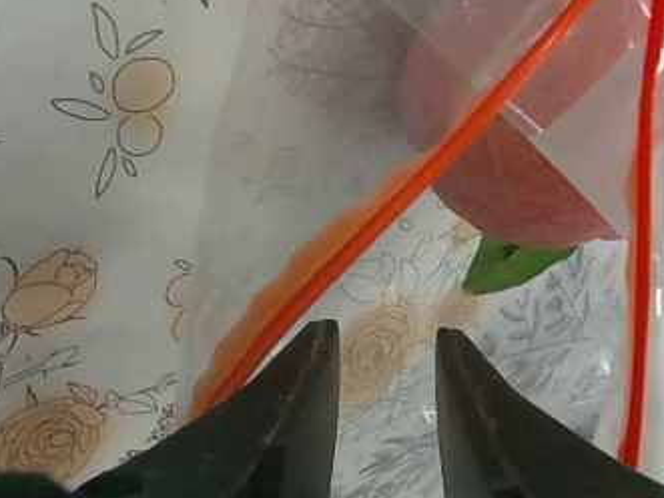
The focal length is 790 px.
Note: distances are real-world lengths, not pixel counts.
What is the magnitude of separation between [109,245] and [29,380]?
0.105ft

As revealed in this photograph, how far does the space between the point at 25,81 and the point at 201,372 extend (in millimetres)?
89

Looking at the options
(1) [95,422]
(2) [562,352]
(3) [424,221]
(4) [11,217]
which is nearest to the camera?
(4) [11,217]

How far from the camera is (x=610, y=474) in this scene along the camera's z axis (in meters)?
0.077

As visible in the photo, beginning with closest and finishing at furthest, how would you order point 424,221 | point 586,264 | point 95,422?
point 95,422 < point 424,221 < point 586,264

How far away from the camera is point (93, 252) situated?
0.159m

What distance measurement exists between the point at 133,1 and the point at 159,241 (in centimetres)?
5.1

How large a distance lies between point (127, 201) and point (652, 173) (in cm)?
10.3

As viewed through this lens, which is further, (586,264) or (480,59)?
(586,264)

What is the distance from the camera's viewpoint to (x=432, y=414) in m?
0.298

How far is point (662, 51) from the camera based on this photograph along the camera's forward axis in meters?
0.144

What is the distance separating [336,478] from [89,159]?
161 millimetres

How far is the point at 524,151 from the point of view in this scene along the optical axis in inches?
6.05

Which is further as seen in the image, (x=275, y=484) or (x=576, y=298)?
(x=576, y=298)

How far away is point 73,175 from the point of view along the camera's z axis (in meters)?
0.148

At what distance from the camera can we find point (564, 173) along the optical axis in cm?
14.9

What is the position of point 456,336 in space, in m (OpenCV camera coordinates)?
(0.022, 0.015, 0.136)

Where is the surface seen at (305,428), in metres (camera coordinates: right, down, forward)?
(-0.003, 0.022, 0.099)

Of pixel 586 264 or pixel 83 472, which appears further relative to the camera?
pixel 586 264

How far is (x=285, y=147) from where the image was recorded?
0.181 meters

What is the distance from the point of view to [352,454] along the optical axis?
0.888ft

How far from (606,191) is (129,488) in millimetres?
109

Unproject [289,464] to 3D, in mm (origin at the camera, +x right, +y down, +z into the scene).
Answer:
(-4, 23, 85)
